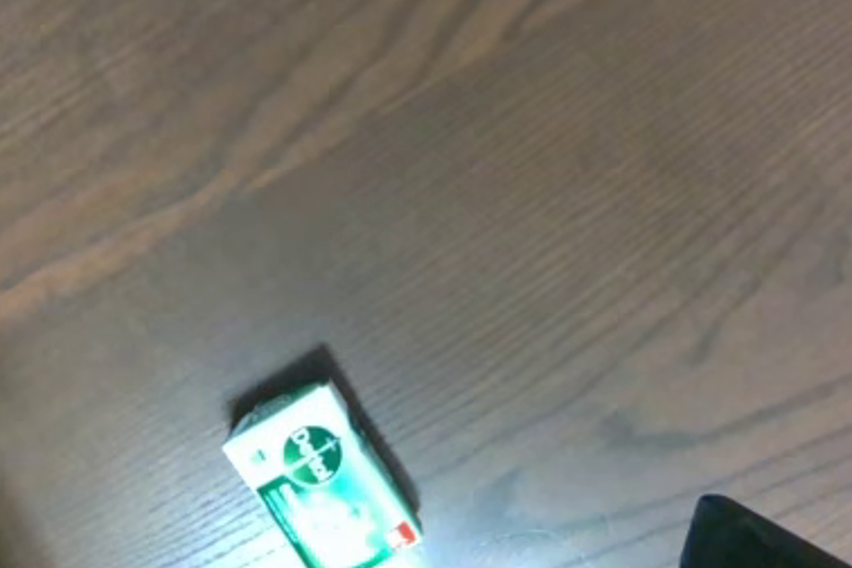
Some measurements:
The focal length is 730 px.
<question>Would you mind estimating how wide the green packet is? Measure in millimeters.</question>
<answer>Something like 53 millimeters.</answer>
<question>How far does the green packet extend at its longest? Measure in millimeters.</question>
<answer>I'd put the green packet at 88 millimeters.</answer>
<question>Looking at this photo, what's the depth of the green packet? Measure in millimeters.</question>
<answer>328 millimeters, roughly.</answer>
